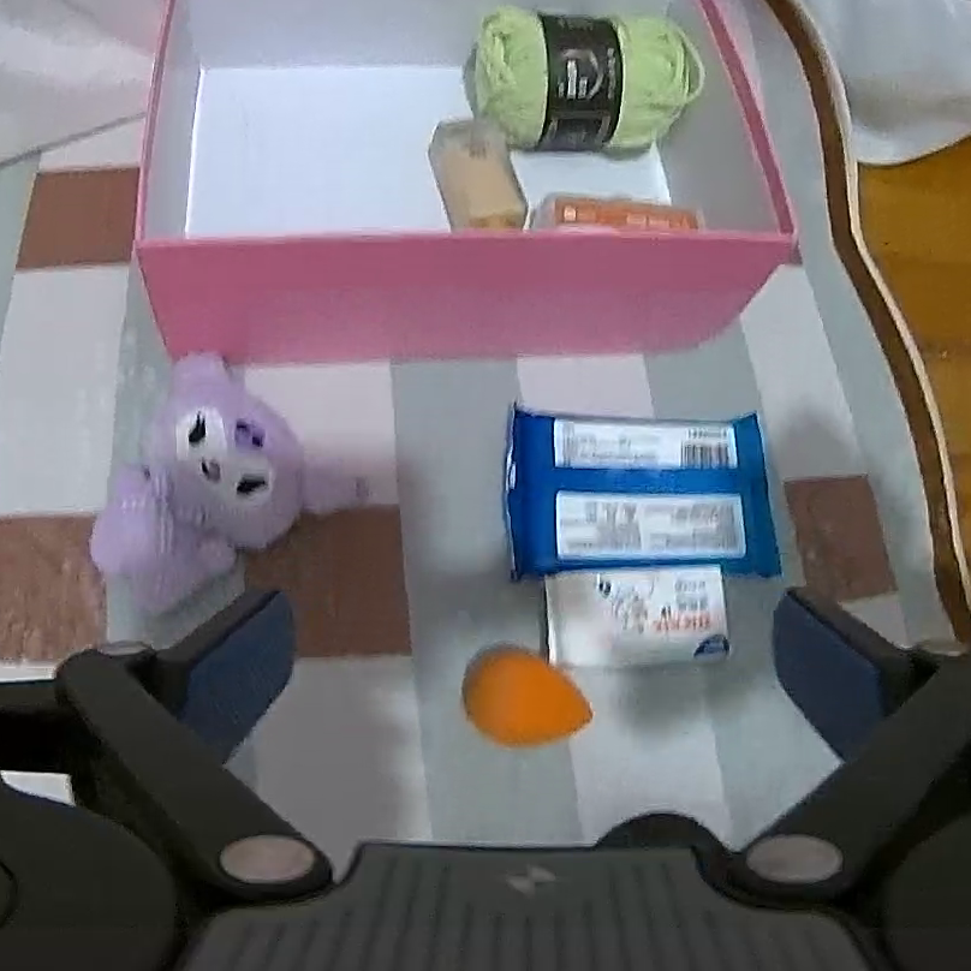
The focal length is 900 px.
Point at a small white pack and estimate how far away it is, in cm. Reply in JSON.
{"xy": [636, 618], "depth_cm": 37.8}
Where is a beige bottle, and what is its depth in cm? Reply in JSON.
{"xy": [476, 191], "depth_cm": 44.9}
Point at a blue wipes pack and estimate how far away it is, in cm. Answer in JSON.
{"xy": [636, 492], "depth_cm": 41.1}
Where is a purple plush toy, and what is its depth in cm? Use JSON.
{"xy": [202, 480], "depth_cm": 35.0}
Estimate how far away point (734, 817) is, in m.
0.36
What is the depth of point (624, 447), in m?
0.42
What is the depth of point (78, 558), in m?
0.36
